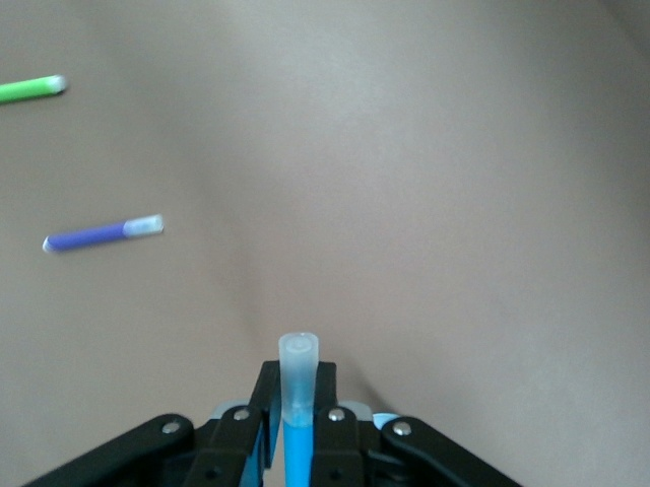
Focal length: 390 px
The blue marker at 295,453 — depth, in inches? 6.6 inches
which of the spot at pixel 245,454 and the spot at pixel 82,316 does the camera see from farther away the spot at pixel 82,316
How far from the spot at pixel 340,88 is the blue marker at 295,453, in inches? 12.2 inches
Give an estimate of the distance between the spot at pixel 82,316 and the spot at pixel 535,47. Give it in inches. 20.1 inches
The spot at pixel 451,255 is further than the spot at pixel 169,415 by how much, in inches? 8.9 inches
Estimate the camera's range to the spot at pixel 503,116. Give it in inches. 13.4 inches
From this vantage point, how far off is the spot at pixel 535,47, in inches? 13.3 inches
